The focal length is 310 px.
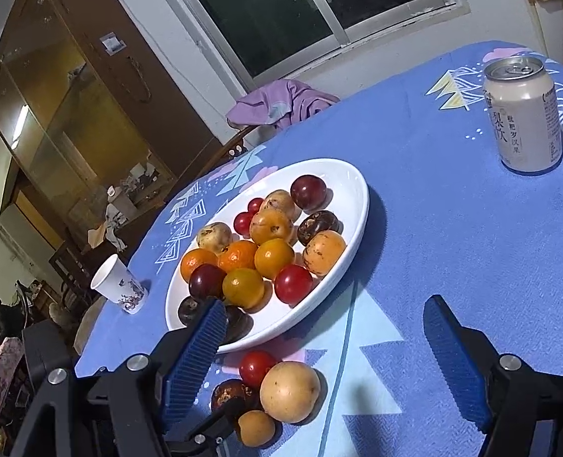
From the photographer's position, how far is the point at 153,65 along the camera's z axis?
129.0 cm

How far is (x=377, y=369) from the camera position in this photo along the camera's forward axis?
180mm

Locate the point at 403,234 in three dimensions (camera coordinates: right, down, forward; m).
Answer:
(0.104, 0.006, 0.250)

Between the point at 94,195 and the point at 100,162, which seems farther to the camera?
the point at 94,195

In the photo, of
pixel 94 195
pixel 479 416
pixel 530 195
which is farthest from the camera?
pixel 94 195

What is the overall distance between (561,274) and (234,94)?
1.545 metres

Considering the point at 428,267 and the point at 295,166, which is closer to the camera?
the point at 428,267

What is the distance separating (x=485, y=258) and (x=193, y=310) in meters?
0.263

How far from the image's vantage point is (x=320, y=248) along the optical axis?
233mm

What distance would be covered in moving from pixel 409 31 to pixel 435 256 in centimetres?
123.4

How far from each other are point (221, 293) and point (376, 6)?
1.395 metres

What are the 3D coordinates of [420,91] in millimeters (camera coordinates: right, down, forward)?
(212, -216, 415)

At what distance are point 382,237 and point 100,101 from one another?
4.619 feet

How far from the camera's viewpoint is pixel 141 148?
127.4 cm

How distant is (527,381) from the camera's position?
5.3 cm

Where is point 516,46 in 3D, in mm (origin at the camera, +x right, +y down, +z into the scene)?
(382, -310, 338)

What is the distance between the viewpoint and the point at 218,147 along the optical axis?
1.569 metres

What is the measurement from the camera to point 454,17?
91.1 cm

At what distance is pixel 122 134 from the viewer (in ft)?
4.203

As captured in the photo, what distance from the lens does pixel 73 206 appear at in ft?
5.623

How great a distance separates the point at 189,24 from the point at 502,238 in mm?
1584

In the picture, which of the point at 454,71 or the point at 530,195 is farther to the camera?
the point at 454,71

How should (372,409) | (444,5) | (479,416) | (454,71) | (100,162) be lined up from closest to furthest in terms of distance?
(479,416) < (372,409) < (454,71) < (444,5) < (100,162)
